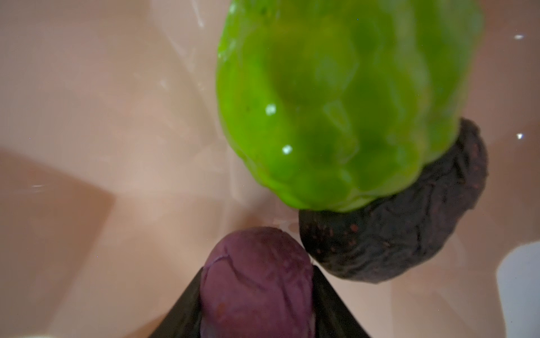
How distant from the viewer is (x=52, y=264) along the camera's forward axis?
0.065 meters

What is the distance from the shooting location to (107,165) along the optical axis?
72 mm

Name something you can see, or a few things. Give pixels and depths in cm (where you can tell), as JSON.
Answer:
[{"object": "bumpy lime-green ball", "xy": [336, 102]}, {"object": "dark wrinkled avocado", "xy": [409, 234], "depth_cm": 7.1}, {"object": "purple bumpy plastic ball", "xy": [256, 292], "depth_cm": 6.8}]

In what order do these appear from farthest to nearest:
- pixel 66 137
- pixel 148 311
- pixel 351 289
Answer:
pixel 351 289
pixel 148 311
pixel 66 137

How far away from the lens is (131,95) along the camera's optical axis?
70 millimetres

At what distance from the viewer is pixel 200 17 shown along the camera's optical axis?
0.226 ft

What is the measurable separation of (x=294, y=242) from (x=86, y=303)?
0.086 meters

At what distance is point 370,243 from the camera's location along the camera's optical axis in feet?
0.233

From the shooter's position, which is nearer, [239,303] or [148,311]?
[239,303]

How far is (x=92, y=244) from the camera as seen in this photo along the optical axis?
7.4cm

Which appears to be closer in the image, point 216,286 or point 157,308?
point 216,286

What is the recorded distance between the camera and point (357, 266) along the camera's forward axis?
0.077m

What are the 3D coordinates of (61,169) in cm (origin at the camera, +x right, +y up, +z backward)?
(-6.6, 0.0, -6.3)

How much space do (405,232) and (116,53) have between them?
117mm

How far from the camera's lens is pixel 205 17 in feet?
0.228

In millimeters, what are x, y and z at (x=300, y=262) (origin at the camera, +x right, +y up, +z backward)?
(17, -36, -78)

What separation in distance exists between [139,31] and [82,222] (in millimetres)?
68

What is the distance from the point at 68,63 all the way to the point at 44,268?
0.063m
